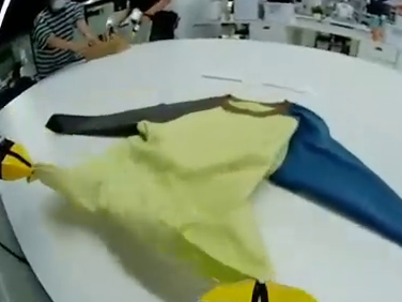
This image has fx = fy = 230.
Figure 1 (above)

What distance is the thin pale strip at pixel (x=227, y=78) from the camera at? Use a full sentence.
The camera sees the thin pale strip at pixel (x=227, y=78) at a depth of 0.581 metres.

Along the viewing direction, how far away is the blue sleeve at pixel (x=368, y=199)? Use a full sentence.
Seen from the camera, the blue sleeve at pixel (x=368, y=199) lies at a depth of 0.206 metres.

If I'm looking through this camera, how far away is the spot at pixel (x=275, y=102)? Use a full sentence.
The camera sees the spot at pixel (x=275, y=102) at a depth of 0.429 metres.

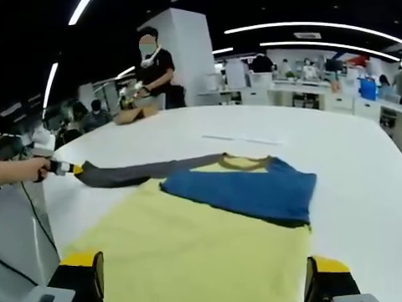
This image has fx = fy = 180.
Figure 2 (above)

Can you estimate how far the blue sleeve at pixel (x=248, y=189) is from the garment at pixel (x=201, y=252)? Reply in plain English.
Straight-line distance, the garment at pixel (x=201, y=252) to the blue sleeve at pixel (x=248, y=189): 0.148 metres.

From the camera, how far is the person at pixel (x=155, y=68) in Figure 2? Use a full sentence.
Judging by eye, the person at pixel (x=155, y=68) in Figure 2 is 1.548 metres from the camera.

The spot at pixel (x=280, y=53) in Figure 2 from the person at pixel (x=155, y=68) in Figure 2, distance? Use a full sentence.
The distance from the spot at pixel (x=280, y=53) in Figure 2 to the person at pixel (x=155, y=68) in Figure 2 is 5.200 metres.

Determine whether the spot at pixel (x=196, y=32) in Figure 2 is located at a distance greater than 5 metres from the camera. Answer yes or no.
no

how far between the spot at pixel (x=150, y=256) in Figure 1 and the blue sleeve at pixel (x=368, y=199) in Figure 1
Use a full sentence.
The real-world distance between the spot at pixel (x=150, y=256) in Figure 1 and the blue sleeve at pixel (x=368, y=199) in Figure 1 is approximately 0.251 metres.

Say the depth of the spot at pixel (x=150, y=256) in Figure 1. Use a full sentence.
The z-distance from the camera to the spot at pixel (x=150, y=256) in Figure 1 is 0.206 metres.

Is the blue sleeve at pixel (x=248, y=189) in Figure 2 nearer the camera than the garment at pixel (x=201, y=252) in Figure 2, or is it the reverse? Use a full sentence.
Of the blue sleeve at pixel (x=248, y=189) in Figure 2 and the garment at pixel (x=201, y=252) in Figure 2, the lower depth value goes to the garment.

